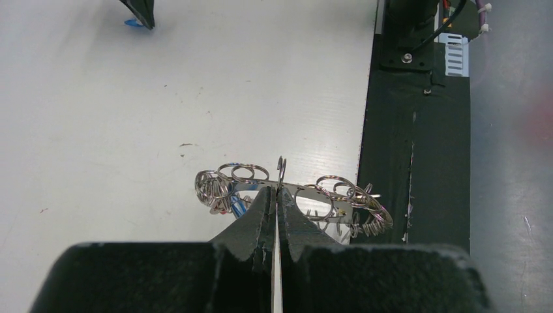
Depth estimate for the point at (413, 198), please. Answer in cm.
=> It's 33.1 centimeters away.
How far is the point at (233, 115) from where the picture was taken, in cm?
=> Maybe 39.6 centimeters.
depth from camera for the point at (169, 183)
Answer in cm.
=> Around 37.4 centimeters.
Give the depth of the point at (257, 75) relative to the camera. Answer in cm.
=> It's 41.3 centimeters away.
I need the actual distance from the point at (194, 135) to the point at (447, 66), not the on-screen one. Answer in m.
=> It comes to 0.361 meters.
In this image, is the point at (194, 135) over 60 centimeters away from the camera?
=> No.
